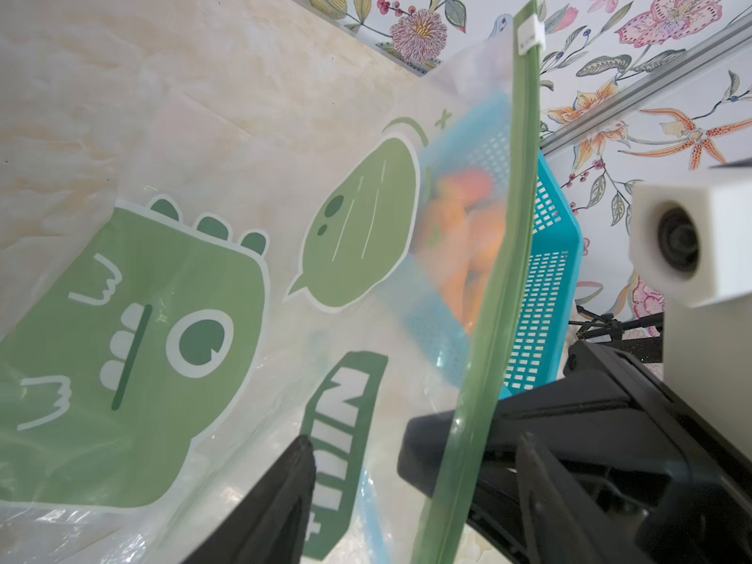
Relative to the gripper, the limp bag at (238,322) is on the left.
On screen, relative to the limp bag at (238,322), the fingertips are lower.
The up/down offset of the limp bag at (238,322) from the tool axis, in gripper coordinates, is 0.055 m down.
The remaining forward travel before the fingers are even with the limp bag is 0.144 m.
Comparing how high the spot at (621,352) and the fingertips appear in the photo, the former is higher.
